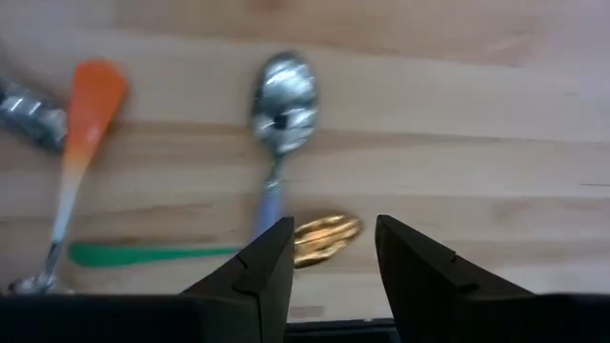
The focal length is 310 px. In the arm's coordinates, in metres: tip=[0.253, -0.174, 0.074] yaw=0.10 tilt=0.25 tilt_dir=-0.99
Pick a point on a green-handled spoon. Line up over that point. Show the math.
Green-handled spoon: pixel (143, 253)
Spot straight below the gripper: (309, 132)
Offset right in the picture ≈ -0.116 m
Offset up in the picture ≈ -0.085 m
Picture right, in the arm's axes = (cos(yaw), sin(yaw)) = (cos(0.10), sin(0.10)) = (0.995, 0.100)
Picture up, in the arm's axes = (-sin(yaw), cos(yaw)) = (-0.100, 0.995)
Move = offset right × picture right + offset up × picture up = -0.116 × (0.995, 0.100) + (-0.085) × (-0.100, 0.995) = (-0.107, -0.096) m
Goal = tip + move = (0.253, -0.174) + (-0.107, -0.096) = (0.146, -0.270) m
Length of the move = √((-0.107)² + (-0.096)²) = 0.144 m
Lined up to begin with (within 0.02 m)? 0.144 ≥ 0.02, so no
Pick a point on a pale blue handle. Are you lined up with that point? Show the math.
Pale blue handle: pixel (269, 208)
Spot straight below the gripper: (309, 132)
Offset right in the picture ≈ -0.026 m
Offset up in the picture ≈ -0.054 m
Picture right, in the arm's axes = (cos(yaw), sin(yaw)) = (cos(0.10), sin(0.10)) = (0.995, 0.100)
Picture up, in the arm's axes = (-sin(yaw), cos(yaw)) = (-0.100, 0.995)
Move = offset right × picture right + offset up × picture up = -0.026 × (0.995, 0.100) + (-0.054) × (-0.100, 0.995) = (-0.020, -0.056) m
Goal = tip + move = (0.253, -0.174) + (-0.020, -0.056) = (0.233, -0.230) m
Length of the move = √((-0.020)² + (-0.056)²) = 0.059 m
Lined up (within 0.02 m)? 0.059 ≥ 0.02, so no
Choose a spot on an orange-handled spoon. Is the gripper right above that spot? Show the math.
Orange-handled spoon: pixel (84, 133)
Spot straight below the gripper: (309, 132)
Offset right in the picture ≈ -0.117 m
Offset up in the picture ≈ 0.010 m
Picture right, in the arm's axes = (cos(yaw), sin(yaw)) = (cos(0.10), sin(0.10)) = (0.995, 0.100)
Picture up, in the arm's axes = (-sin(yaw), cos(yaw)) = (-0.100, 0.995)
Move = offset right × picture right + offset up × picture up = -0.117 × (0.995, 0.100) + 0.010 × (-0.100, 0.995) = (-0.117, -0.002) m
Goal = tip + move = (0.253, -0.174) + (-0.117, -0.002) = (0.136, -0.176) m
Length of the move = √((-0.117)² + (-0.002)²) = 0.117 m
Lined up (within 0.02 m)? 0.117 ≥ 0.02, so no
